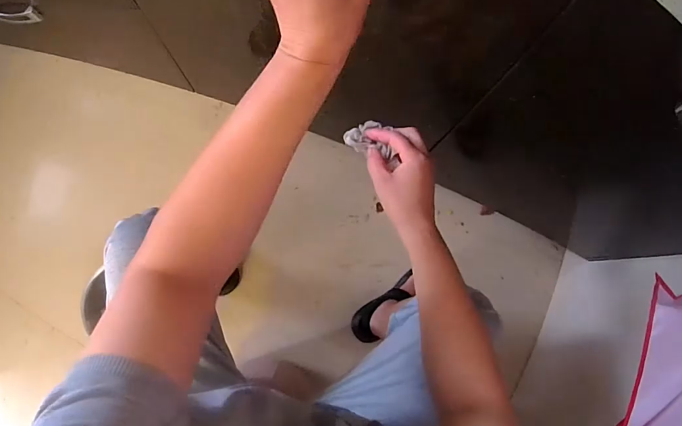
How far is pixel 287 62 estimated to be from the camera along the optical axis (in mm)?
262

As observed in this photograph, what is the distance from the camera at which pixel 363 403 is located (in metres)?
0.46

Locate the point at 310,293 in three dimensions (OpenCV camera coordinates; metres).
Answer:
(-0.064, 0.178, 0.882)

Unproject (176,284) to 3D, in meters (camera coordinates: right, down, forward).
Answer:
(-0.109, 0.048, 0.251)

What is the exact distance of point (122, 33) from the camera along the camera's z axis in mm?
640

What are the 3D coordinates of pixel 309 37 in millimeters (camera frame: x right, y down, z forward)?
(-16, -114, 245)

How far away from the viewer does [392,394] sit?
0.45 meters

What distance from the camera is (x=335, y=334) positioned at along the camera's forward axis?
33.25 inches

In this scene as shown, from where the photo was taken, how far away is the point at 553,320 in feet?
2.75

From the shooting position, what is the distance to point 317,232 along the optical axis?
0.90 m

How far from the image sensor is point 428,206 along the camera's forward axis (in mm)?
424

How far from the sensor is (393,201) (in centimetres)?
42.3
